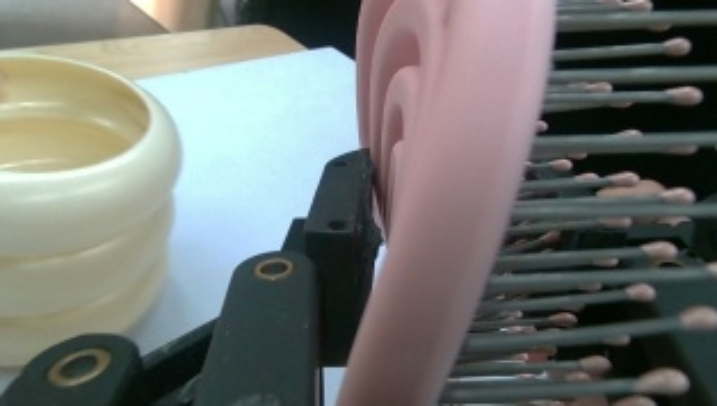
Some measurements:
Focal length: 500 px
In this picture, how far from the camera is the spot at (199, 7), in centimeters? Approximately 177.7 centimeters.
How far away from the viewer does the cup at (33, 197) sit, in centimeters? Approximately 16.8 centimeters.
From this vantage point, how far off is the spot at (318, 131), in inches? The spot at (318, 131) sits about 16.8 inches away.
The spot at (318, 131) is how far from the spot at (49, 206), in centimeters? The distance is about 27.4 centimeters.
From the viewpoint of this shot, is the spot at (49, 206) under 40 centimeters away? yes
